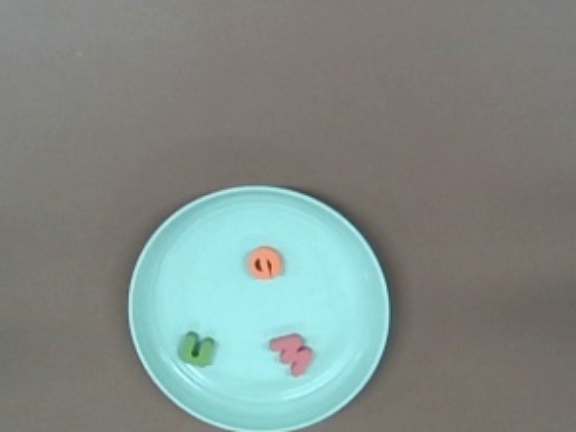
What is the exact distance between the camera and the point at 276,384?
1.995 feet

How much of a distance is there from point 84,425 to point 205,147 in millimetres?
259

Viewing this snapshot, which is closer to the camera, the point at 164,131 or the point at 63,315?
the point at 164,131

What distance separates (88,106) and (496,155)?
30.8 cm

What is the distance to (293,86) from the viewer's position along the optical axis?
557 millimetres

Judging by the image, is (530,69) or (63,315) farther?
(63,315)

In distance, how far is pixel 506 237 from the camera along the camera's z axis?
0.572m

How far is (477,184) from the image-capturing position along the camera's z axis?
56.5 cm

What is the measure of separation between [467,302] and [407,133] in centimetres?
14.0

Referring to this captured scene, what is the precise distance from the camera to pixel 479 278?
1.906ft

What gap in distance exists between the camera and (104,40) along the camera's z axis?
559mm

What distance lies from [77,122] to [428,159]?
0.267m

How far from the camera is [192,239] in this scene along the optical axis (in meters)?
0.581

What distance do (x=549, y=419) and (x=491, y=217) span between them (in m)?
0.174

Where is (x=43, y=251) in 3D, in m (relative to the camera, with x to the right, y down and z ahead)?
(-0.194, 0.028, 0.601)

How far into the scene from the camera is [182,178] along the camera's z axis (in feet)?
1.901

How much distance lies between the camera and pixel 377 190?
0.571 metres

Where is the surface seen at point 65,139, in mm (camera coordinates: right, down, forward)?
(-171, -59, 579)

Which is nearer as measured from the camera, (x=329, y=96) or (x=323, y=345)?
(x=329, y=96)

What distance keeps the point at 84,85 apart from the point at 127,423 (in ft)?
0.916

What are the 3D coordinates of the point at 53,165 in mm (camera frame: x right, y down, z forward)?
(-181, -39, 584)
